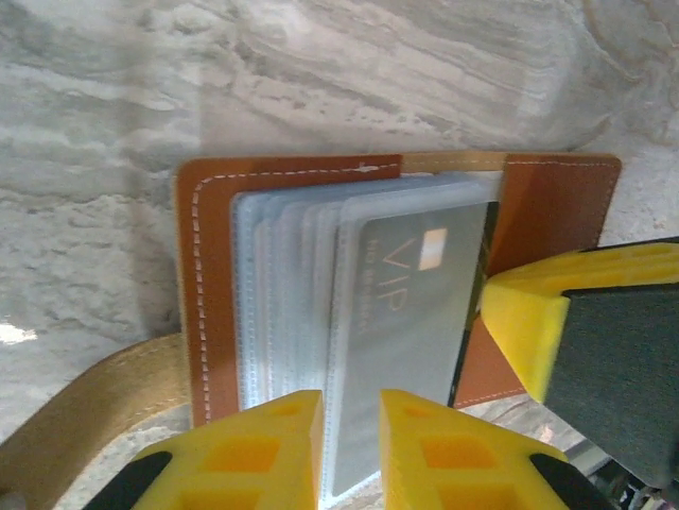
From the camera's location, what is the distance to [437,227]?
108 millimetres

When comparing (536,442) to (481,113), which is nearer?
(536,442)

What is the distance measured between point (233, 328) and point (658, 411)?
110 millimetres

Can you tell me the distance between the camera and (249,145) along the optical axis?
0.314 feet

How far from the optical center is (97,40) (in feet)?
0.247

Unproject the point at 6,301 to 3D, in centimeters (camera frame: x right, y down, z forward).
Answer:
(-6.9, 0.9, 8.4)

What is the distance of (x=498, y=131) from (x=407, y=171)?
3.9 centimetres

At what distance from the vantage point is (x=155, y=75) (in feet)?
0.268

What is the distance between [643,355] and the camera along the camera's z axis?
0.104 metres

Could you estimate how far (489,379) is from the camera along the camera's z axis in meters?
0.164

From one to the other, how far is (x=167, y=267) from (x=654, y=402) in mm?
126

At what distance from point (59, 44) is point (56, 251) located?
0.039m

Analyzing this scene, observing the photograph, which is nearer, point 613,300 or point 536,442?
point 536,442

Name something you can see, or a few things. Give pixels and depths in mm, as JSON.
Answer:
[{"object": "tan strap", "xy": [94, 405], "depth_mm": 91}, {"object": "card holder", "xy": [212, 275], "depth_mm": 97}, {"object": "silvery card", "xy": [408, 308], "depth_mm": 112}]

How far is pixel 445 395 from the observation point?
0.139 meters

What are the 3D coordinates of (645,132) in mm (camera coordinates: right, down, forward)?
(125, -51, 171)

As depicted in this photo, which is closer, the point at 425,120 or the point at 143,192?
the point at 143,192

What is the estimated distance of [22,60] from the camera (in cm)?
7.1
